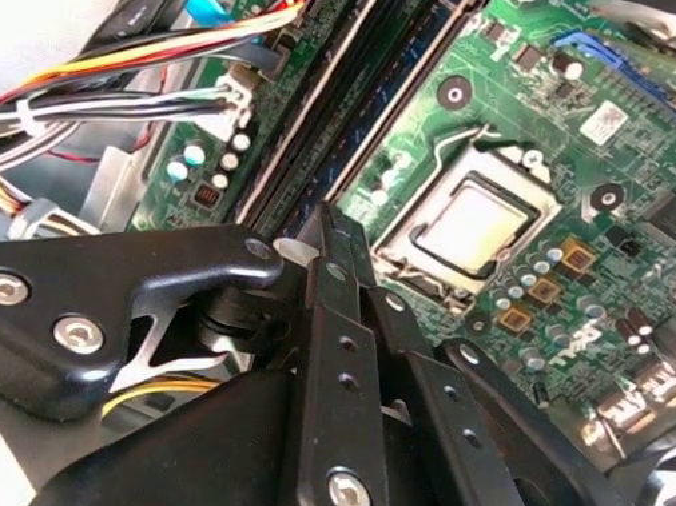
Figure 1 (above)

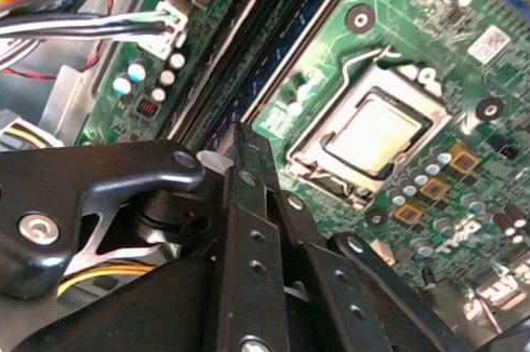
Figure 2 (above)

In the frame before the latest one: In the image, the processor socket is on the right.
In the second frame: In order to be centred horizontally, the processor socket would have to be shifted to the left.
